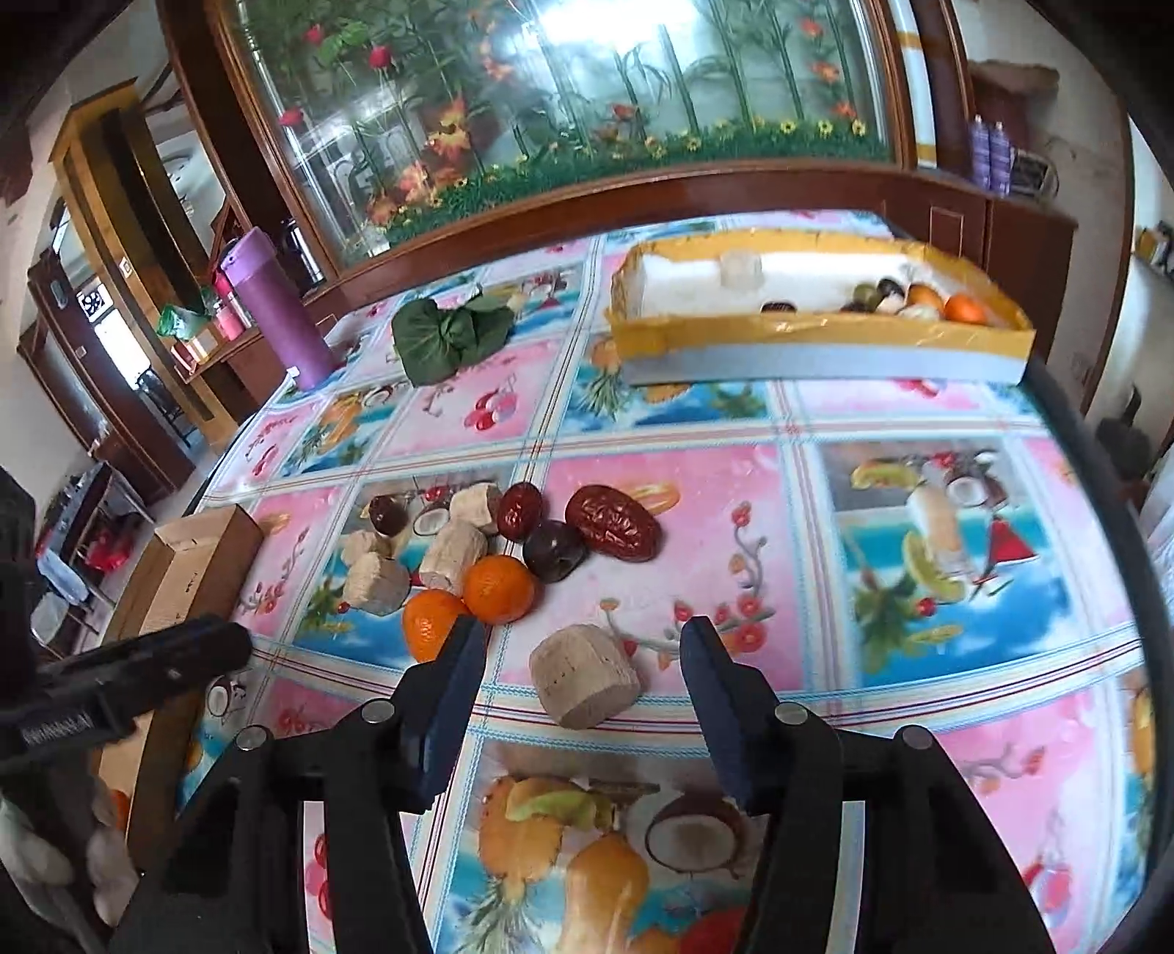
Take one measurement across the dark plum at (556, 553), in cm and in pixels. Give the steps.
True span ≈ 2.6 cm
Edge pixels: (533, 528), (572, 571)
Span in pixels = √((572 - 533)² + (571 - 528)²) = 58 px
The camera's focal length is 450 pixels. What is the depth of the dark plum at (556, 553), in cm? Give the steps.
Depth = focal length · true span / span in pixels = 450 · 2.6 / 58 = 20.2 cm
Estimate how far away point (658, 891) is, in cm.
10.9
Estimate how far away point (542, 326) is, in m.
0.383
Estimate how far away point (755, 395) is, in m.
0.249
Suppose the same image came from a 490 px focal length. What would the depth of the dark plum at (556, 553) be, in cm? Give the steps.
Depth = focal length · true span / span in pixels = 490 · 2.6 / 58 = 22.0 cm
